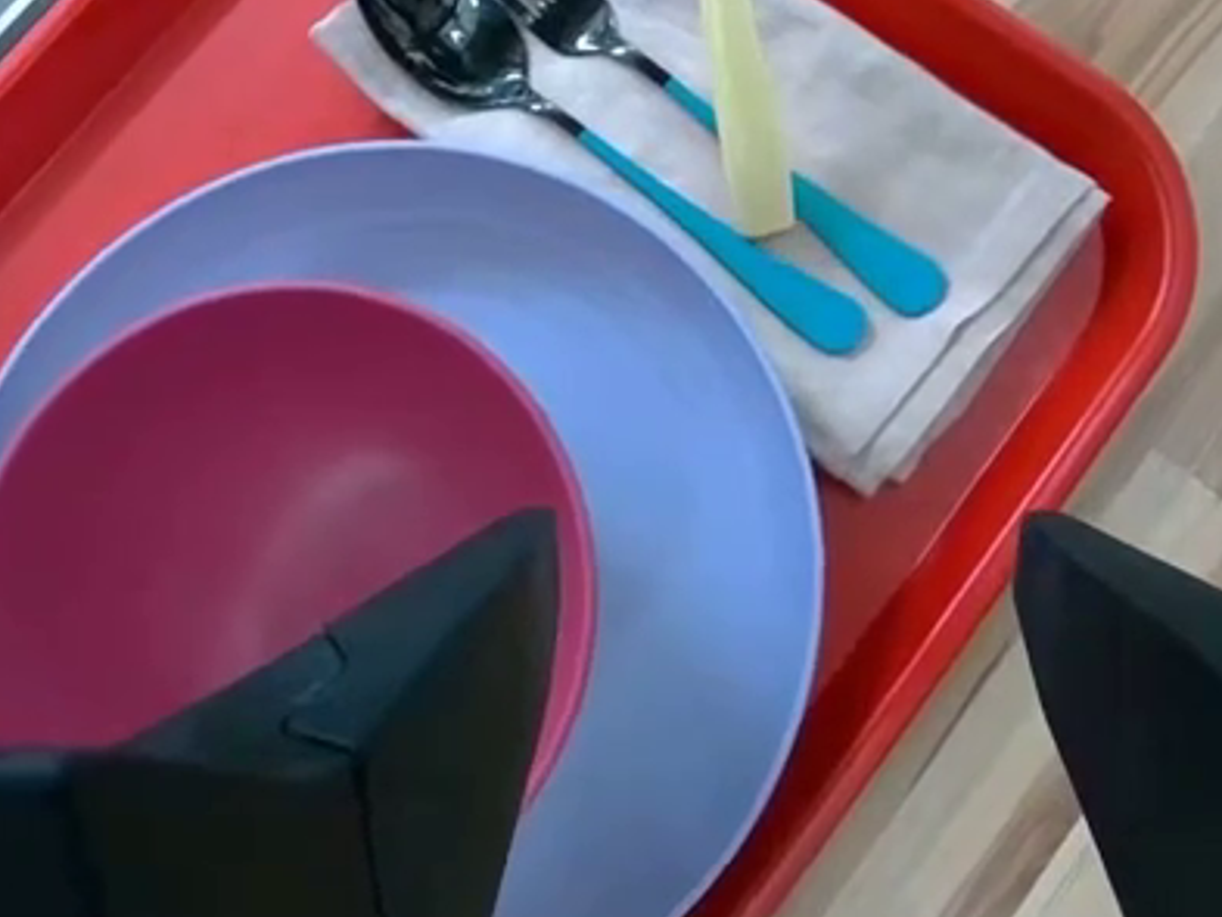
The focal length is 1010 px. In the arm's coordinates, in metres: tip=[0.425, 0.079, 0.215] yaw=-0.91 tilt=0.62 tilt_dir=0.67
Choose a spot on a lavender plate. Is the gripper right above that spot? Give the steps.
Lavender plate: at (691, 411)
Going straight down, the gripper lands at: (757, 631)
Error right in the picture ≈ -0.019 m
Error up in the picture ≈ 0.065 m
Picture right, in the arm's axes = (cos(yaw), sin(yaw)) = (cos(-0.91), sin(-0.91)) = (0.614, -0.790)
Picture up, in the arm's axes = (-sin(yaw), cos(yaw)) = (0.790, 0.614)
Move = error right * picture right + error up * picture up = -0.019 * (0.614, -0.790) + 0.065 * (0.790, 0.614) = (0.040, 0.055) m
Target = tip + move = (0.425, 0.079) + (0.040, 0.055) = (0.465, 0.134) m
Length of the move = sqrt(0.040^2 + 0.055^2) = 0.068 m
Lined up (within 0.02 m)? 0.068 >= 0.02, so no
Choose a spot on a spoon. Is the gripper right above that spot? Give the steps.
Spoon: at (433, 13)
Going straight down, the gripper lands at: (757, 631)
Error right in the picture ≈ -0.101 m
Error up in the picture ≈ 0.189 m
Picture right, in the arm's axes = (cos(yaw), sin(yaw)) = (cos(-0.91), sin(-0.91)) = (0.614, -0.790)
Picture up, in the arm's axes = (-sin(yaw), cos(yaw)) = (0.790, 0.614)
Move = error right * picture right + error up * picture up = -0.101 * (0.614, -0.790) + 0.189 * (0.790, 0.614) = (0.087, 0.196) m
Target = tip + move = (0.425, 0.079) + (0.087, 0.196) = (0.512, 0.275) m
Length of the move = sqrt(0.087^2 + 0.196^2) = 0.214 m
Lined up (within 0.02 m)? 0.214 >= 0.02, so no
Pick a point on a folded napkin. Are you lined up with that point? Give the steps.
Folded napkin: at (987, 194)
Going straight down, the gripper lands at: (757, 631)
Error right in the picture ≈ 0.074 m
Error up in the picture ≈ 0.135 m
Picture right, in the arm's axes = (cos(yaw), sin(yaw)) = (cos(-0.91), sin(-0.91)) = (0.614, -0.790)
Picture up, in the arm's axes = (-sin(yaw), cos(yaw)) = (0.790, 0.614)
Move = error right * picture right + error up * picture up = 0.074 * (0.614, -0.790) + 0.135 * (0.790, 0.614) = (0.152, 0.024) m
Target = tip + move = (0.425, 0.079) + (0.152, 0.024) = (0.577, 0.103) m
Length of the move = sqrt(0.152^2 + 0.024^2) = 0.154 m
Lined up (within 0.02 m)? 0.154 >= 0.02, so no
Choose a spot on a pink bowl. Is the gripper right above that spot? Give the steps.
Pink bowl: at (275, 520)
Going straight down, the gripper lands at: (757, 631)
Error right in the picture ≈ -0.136 m
Error up in the picture ≈ 0.029 m
Picture right, in the arm's axes = (cos(yaw), sin(yaw)) = (cos(-0.91), sin(-0.91)) = (0.614, -0.790)
Picture up, in the arm's axes = (-sin(yaw), cos(yaw)) = (0.790, 0.614)
Move = error right * picture right + error up * picture up = -0.136 * (0.614, -0.790) + 0.029 * (0.790, 0.614) = (-0.061, 0.125) m
Target = tip + move = (0.425, 0.079) + (-0.061, 0.125) = (0.364, 0.204) m
Length of the move = sqrt((-0.061)^2 + 0.125^2) = 0.139 m
Lined up (within 0.02 m)? 0.139 >= 0.02, so no
